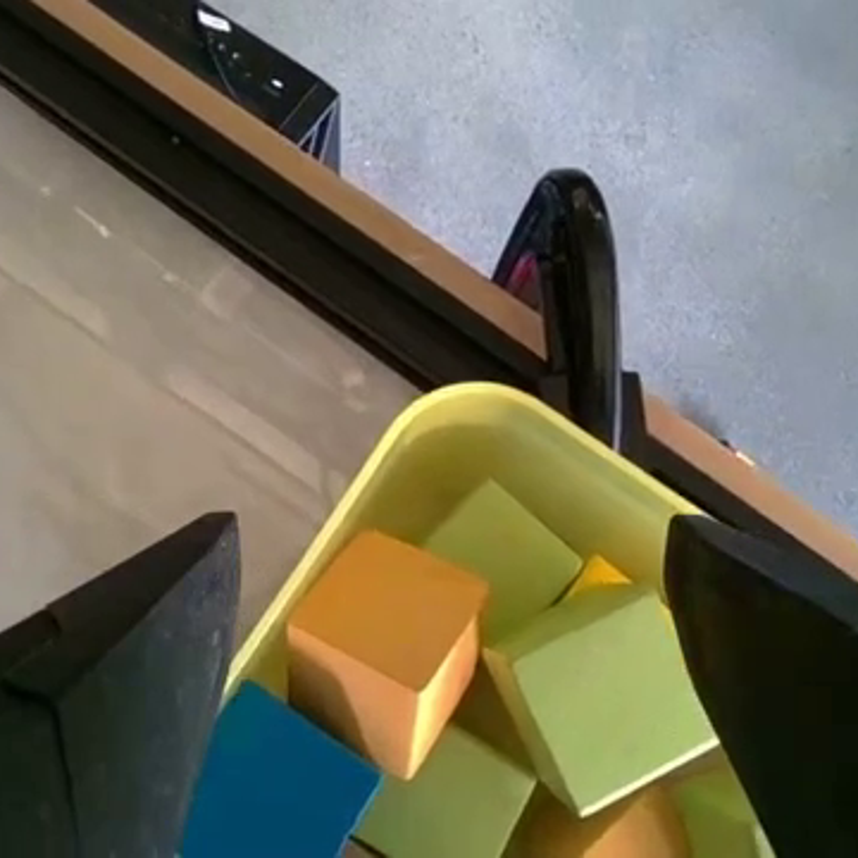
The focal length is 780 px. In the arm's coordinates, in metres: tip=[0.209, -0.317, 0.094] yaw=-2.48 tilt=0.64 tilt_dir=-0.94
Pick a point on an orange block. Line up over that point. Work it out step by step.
Orange block: pixel (387, 611)
Going straight down, the gripper lands at: (422, 586)
Gap right in the image: about -0.007 m
Gap up in the image: about -0.004 m
Image right, in the arm's axes = (cos(yaw), sin(yaw)) = (cos(-2.48), sin(-2.48)) = (-0.789, -0.614)
Image up, in the arm's axes = (-sin(yaw), cos(yaw)) = (0.614, -0.789)
Move = gap right * image right + gap up * image up = -0.007 * (-0.789, -0.614) + (-0.004) * (0.614, -0.789) = (0.003, 0.007) m
Target = tip + move = (0.209, -0.317) + (0.003, 0.007) = (0.212, -0.310) m
Length of the move = sqrt(0.003^2 + 0.007^2) = 0.008 m
Lined up before moving (within 0.02 m)? 0.008 < 0.02, so yes
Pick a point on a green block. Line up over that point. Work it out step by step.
Green block: pixel (446, 813)
Going straight down, the gripper lands at: (422, 586)
Gap right in the image: about 0.006 m
Gap up in the image: about -0.043 m
Image right, in the arm's axes = (cos(yaw), sin(yaw)) = (cos(-2.48), sin(-2.48)) = (-0.789, -0.614)
Image up, in the arm's axes = (-sin(yaw), cos(yaw)) = (0.614, -0.789)
Move = gap right * image right + gap up * image up = 0.006 * (-0.789, -0.614) + (-0.043) * (0.614, -0.789) = (-0.031, 0.030) m
Target = tip + move = (0.209, -0.317) + (-0.031, 0.030) = (0.178, -0.287) m
Length of the move = sqrt((-0.031)^2 + 0.030^2) = 0.043 m
Lined up before moving (within 0.02 m)? 0.043 >= 0.02, so no
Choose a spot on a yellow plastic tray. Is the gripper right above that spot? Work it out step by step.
Yellow plastic tray: pixel (477, 432)
Going straight down, the gripper lands at: (422, 586)
Gap right in the image: about 0.012 m
Gap up in the image: about 0.031 m
Image right, in the arm's axes = (cos(yaw), sin(yaw)) = (cos(-2.48), sin(-2.48)) = (-0.789, -0.614)
Image up, in the arm's axes = (-sin(yaw), cos(yaw)) = (0.614, -0.789)
Move = gap right * image right + gap up * image up = 0.012 * (-0.789, -0.614) + 0.031 * (0.614, -0.789) = (0.010, -0.032) m
Target = tip + move = (0.209, -0.317) + (0.010, -0.032) = (0.219, -0.349) m
Length of the move = sqrt(0.010^2 + (-0.032)^2) = 0.034 m
Lined up (within 0.02 m)? 0.034 >= 0.02, so no
